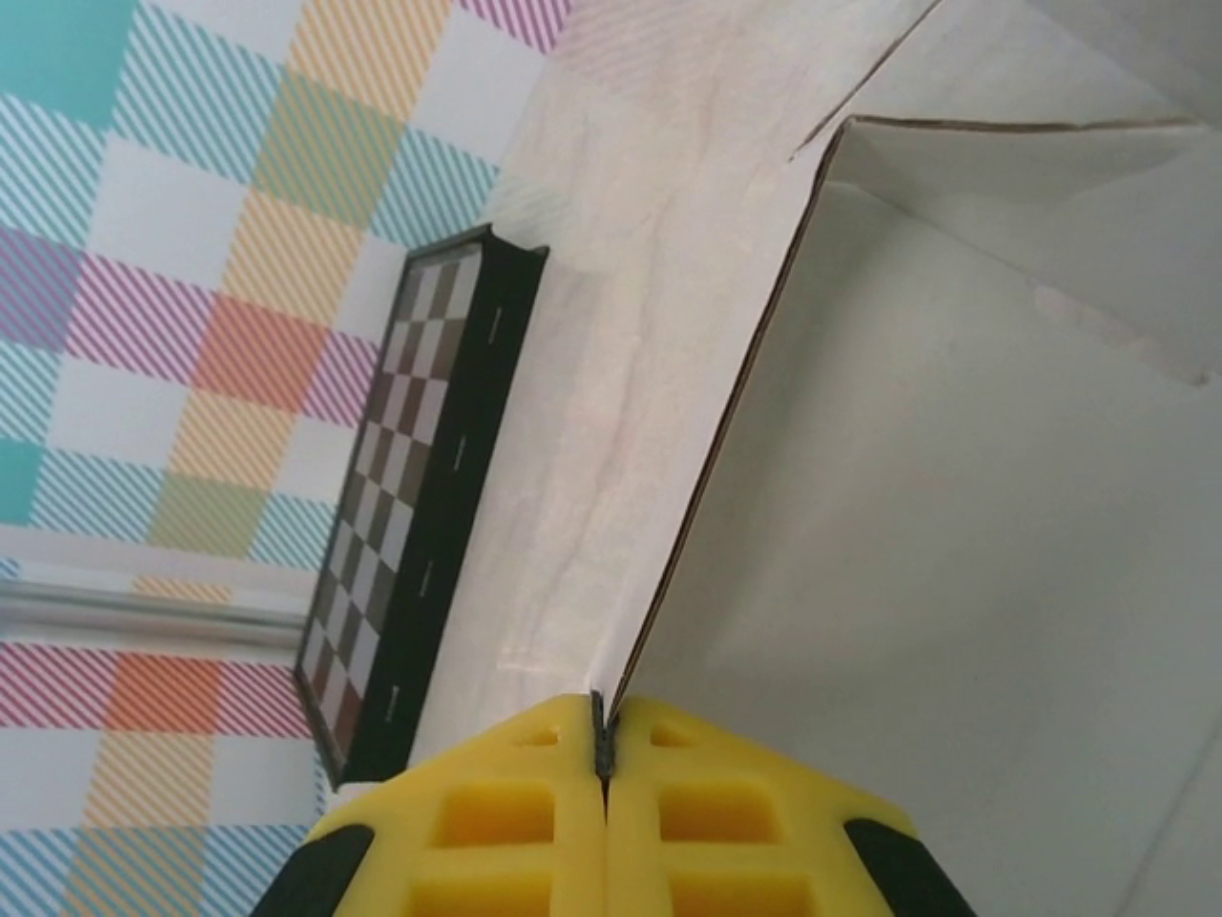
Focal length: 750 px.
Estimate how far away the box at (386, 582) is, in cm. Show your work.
True size ≈ 35.0 cm
Endpoints: (332, 781), (484, 228)
Size in pixels = √((484 − 332)² + (781 − 228)²) = 574 px
Depth = focal length × true size ÷ size in pixels = 750 × 35.0 ÷ 574 = 45.7 cm
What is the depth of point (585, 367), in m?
0.394
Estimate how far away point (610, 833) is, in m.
0.062
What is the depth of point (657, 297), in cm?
35.0
